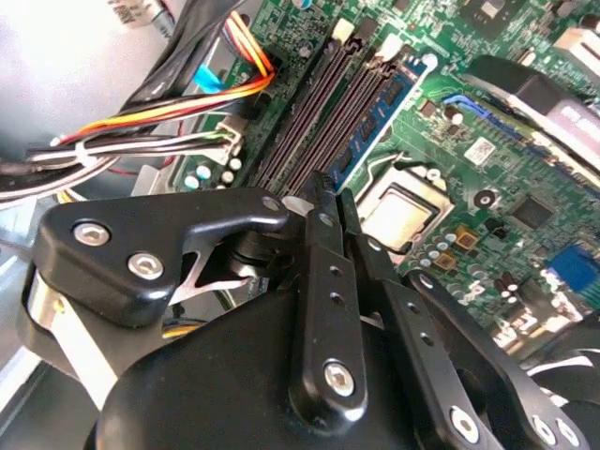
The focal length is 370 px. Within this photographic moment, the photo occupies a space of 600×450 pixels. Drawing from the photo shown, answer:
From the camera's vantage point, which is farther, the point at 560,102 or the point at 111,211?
the point at 560,102

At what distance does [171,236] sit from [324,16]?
13.2 cm

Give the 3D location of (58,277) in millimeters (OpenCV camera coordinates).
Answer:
(-46, 11, 70)

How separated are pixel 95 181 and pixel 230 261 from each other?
0.519ft

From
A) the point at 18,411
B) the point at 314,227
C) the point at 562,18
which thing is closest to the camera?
the point at 314,227

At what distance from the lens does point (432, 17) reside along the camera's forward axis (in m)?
0.164

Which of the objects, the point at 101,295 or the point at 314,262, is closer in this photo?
the point at 101,295

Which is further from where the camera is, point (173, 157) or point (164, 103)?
point (173, 157)

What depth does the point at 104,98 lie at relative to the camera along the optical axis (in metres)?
0.204

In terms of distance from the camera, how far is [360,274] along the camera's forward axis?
0.381 feet

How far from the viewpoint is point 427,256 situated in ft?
0.750

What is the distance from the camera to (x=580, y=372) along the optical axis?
0.186 meters

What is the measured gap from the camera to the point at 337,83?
0.174 metres

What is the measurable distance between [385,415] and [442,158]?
160mm

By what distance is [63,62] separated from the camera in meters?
0.194

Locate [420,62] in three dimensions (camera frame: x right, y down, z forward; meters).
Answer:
(0.047, -0.062, 0.143)

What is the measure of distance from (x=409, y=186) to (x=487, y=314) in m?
0.124

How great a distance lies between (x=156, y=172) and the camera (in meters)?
0.216

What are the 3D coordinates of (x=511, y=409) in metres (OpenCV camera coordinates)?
(0.049, 0.043, 0.084)

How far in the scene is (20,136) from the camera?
215mm

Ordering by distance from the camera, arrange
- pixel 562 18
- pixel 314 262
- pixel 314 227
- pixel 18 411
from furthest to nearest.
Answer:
pixel 18 411 > pixel 562 18 > pixel 314 227 > pixel 314 262

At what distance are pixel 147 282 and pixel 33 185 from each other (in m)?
0.110

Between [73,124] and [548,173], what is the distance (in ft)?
0.882
